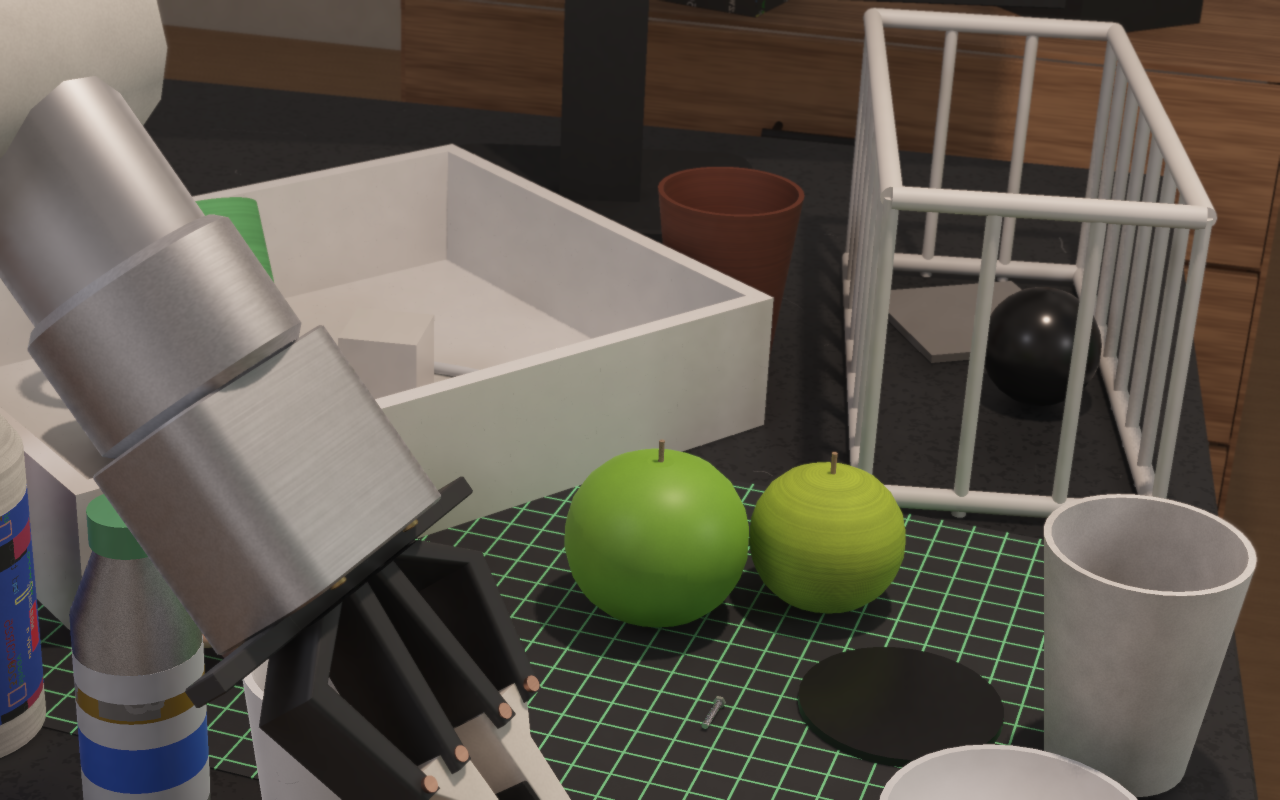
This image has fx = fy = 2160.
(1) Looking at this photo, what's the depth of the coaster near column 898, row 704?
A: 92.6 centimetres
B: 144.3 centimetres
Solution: A
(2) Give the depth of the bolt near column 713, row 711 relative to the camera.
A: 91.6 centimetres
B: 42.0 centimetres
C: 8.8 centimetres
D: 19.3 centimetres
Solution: A
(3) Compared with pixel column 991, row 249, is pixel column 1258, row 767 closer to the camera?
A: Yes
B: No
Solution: B
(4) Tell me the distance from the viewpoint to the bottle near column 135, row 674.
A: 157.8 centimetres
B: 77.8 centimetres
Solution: B
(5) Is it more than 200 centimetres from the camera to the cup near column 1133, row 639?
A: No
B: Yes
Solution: A
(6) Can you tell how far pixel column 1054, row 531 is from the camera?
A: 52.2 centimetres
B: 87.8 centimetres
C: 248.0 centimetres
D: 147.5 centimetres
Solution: B
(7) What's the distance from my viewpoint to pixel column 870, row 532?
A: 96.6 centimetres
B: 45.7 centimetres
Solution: A
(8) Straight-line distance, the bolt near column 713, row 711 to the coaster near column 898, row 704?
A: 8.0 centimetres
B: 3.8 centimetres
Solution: A
